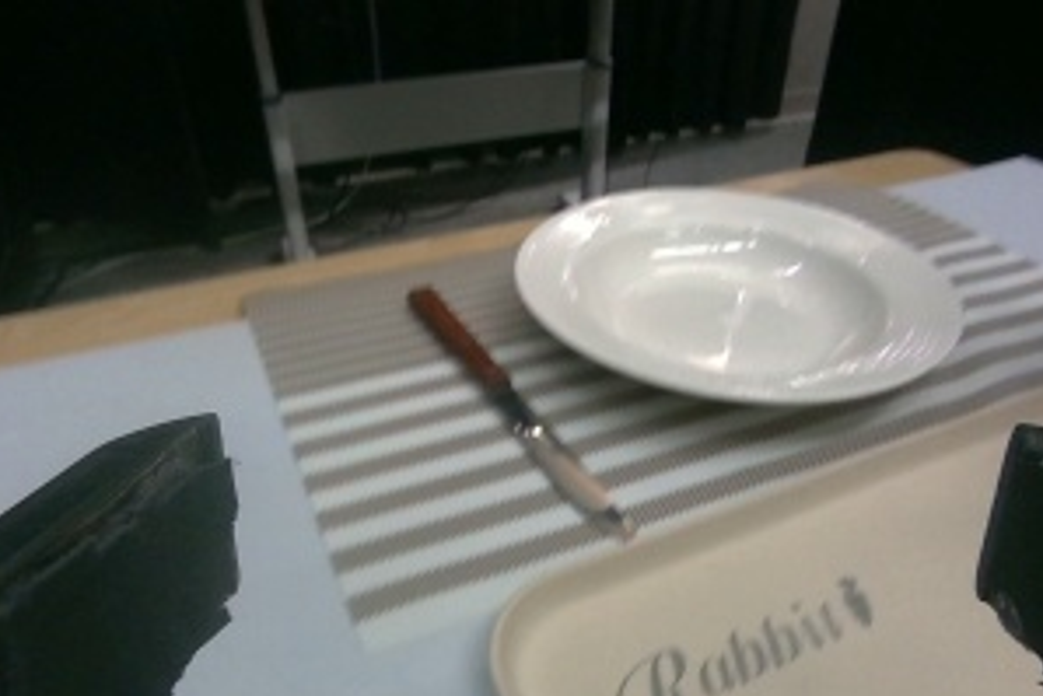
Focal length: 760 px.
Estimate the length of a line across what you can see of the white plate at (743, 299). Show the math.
Physical span ≈ 20.6 cm
Edge pixels: (515, 272), (960, 322)
Span in pixels = √((960 - 515)² + (322 - 272)²) = 448 px
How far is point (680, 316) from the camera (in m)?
0.40
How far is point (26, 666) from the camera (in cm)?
5.7
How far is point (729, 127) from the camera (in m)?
2.61
